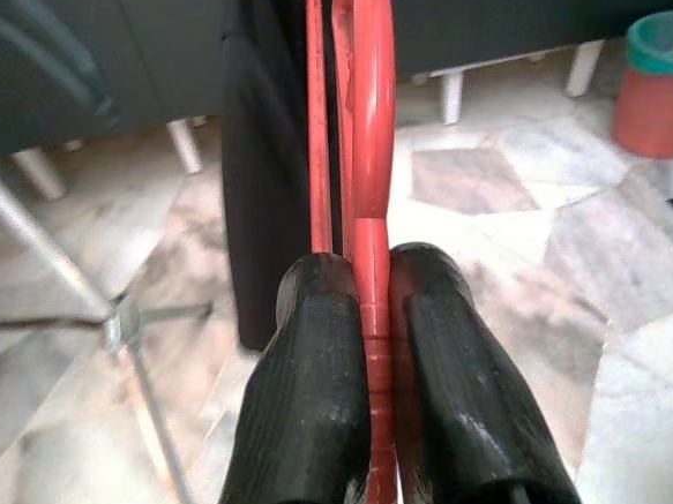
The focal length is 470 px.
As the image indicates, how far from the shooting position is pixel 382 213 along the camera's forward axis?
3.40 inches

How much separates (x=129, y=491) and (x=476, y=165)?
3.328ft

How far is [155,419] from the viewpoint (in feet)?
2.017

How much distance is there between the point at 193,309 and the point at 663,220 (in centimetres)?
100.1

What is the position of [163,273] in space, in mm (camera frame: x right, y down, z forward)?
(-389, 49, 1044)

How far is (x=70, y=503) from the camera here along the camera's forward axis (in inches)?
29.75

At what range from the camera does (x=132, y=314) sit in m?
0.613

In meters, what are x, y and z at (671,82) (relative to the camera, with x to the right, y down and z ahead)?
(0.706, -0.358, 0.969)

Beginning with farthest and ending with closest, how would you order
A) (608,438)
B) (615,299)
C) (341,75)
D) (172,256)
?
(172,256) > (615,299) > (608,438) > (341,75)

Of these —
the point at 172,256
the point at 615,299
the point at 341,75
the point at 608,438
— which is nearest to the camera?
the point at 341,75

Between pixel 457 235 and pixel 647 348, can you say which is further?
pixel 457 235

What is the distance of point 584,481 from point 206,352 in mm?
671

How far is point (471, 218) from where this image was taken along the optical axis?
106.4 cm

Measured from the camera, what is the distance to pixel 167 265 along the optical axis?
1.058 m

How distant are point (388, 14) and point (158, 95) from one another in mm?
1061

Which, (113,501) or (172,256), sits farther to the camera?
(172,256)

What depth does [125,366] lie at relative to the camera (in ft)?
1.913

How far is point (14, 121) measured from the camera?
1005 millimetres

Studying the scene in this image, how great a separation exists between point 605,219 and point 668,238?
123 mm

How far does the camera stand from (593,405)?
0.769 m

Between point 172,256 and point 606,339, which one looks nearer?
point 606,339

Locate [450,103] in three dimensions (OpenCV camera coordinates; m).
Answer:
(0.310, -0.404, 1.251)

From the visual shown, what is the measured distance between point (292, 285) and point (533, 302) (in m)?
0.917
